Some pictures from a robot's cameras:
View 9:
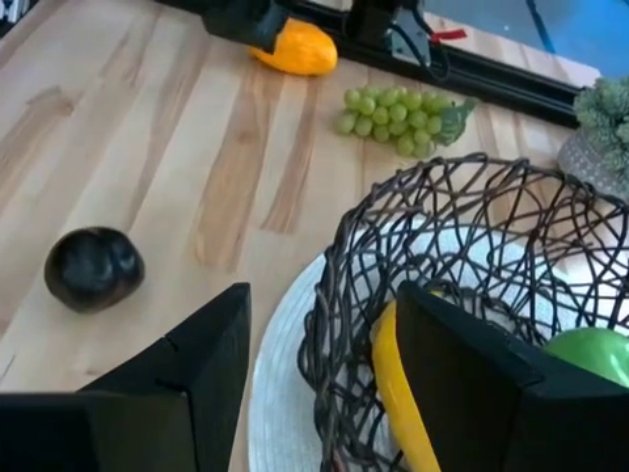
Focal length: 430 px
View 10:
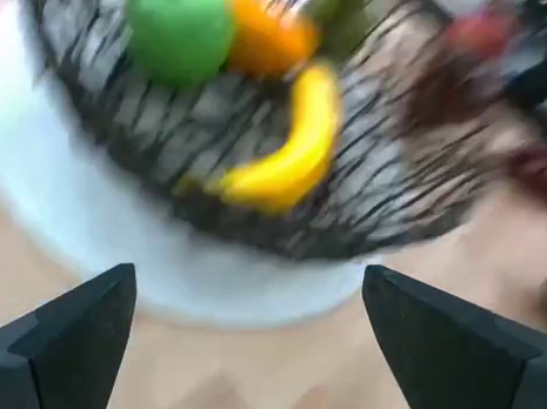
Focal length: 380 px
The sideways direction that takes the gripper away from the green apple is right.
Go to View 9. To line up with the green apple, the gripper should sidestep right.
